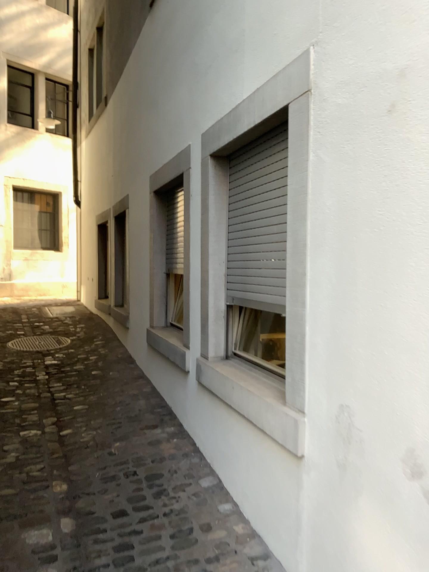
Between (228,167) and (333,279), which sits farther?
(228,167)

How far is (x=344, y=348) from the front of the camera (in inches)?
58.9

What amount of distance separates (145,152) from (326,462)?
3378 millimetres

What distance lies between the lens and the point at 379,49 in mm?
1318

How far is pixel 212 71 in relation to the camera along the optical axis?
8.68 feet

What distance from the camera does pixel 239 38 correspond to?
2285mm

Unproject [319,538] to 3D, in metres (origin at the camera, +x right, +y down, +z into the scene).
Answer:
(0.36, 0.87, 1.64)

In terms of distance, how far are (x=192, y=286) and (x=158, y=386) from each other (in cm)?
116

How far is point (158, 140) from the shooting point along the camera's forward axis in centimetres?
382

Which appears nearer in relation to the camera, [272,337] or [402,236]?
[402,236]

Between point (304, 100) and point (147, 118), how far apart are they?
2801 millimetres

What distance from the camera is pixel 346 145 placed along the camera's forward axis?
147 centimetres

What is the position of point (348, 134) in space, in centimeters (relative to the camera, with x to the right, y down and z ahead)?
(41, -46, 146)

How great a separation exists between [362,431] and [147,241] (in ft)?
10.00

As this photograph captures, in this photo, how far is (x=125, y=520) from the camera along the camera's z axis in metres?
2.19

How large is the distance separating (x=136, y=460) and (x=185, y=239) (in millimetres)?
1391

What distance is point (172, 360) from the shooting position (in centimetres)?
352

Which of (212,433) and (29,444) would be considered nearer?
(212,433)

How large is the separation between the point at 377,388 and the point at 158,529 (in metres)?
1.33

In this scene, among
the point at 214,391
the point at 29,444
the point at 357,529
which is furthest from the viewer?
the point at 29,444

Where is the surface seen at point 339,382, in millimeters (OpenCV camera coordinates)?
(395, 311, 1521)

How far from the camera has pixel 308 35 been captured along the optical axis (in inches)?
66.3

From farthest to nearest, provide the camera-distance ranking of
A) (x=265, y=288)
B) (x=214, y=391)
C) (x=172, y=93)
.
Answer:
(x=172, y=93) → (x=214, y=391) → (x=265, y=288)
